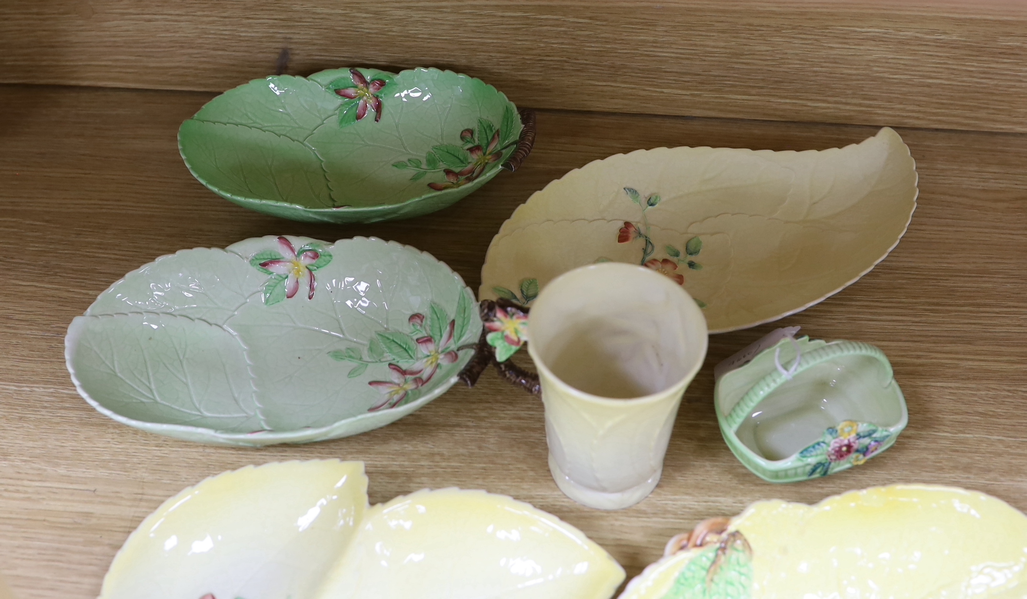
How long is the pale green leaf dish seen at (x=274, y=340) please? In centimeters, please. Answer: 24.8 centimeters
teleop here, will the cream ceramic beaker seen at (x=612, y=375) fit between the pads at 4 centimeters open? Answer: No
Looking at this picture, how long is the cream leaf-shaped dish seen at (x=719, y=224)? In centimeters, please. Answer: 27.6 centimeters
